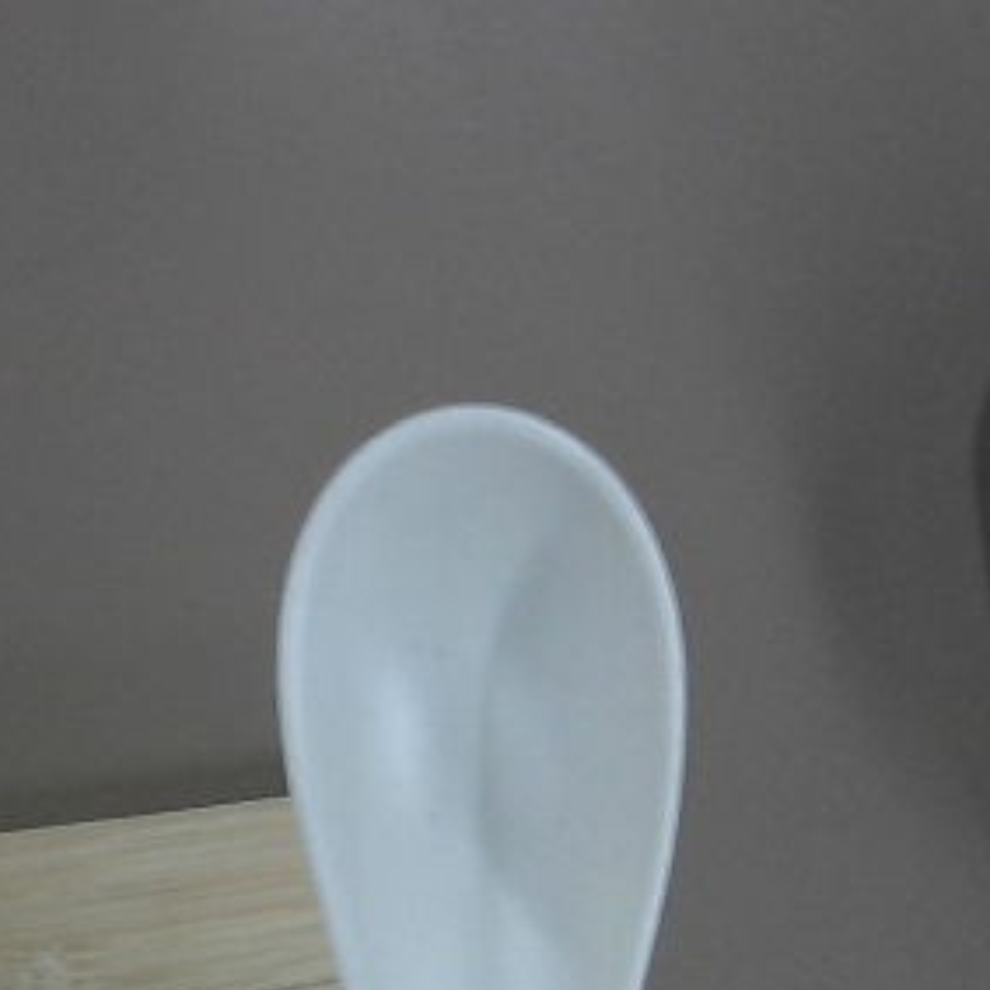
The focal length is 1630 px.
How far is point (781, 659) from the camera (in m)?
0.34
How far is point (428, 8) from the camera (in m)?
0.33
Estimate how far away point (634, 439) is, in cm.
33.6
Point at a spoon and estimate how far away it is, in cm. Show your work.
Position in the image: (481, 606)
Opposite edges: (330, 930), (652, 930)
Size in pixels = 652 - 330 = 322 px
Real size ≈ 3.3 cm
Depth = focal length * real size / size in pixels = 1630 * 3.3 / 322 = 16.7 cm
